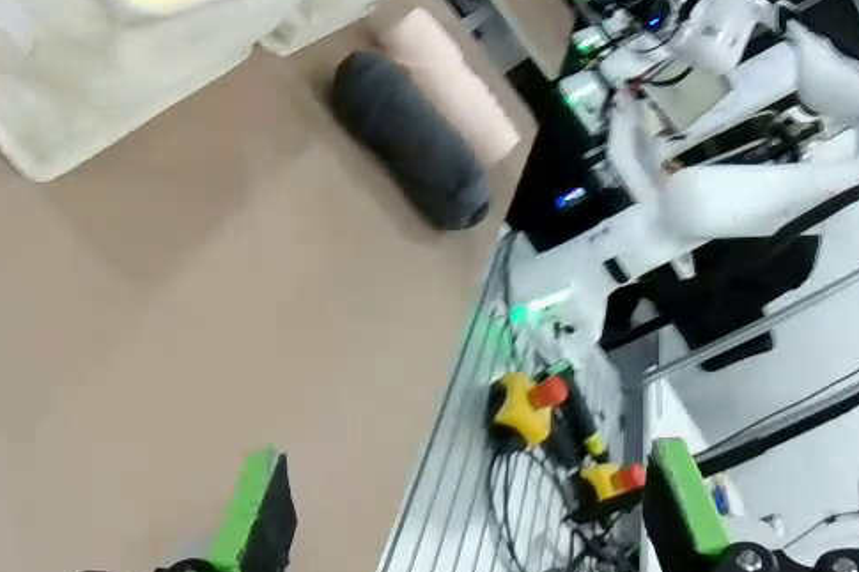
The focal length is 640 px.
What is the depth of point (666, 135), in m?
3.230
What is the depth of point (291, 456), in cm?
39.3
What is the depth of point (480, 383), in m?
0.882
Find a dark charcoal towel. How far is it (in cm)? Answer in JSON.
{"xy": [383, 108], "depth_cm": 59.8}
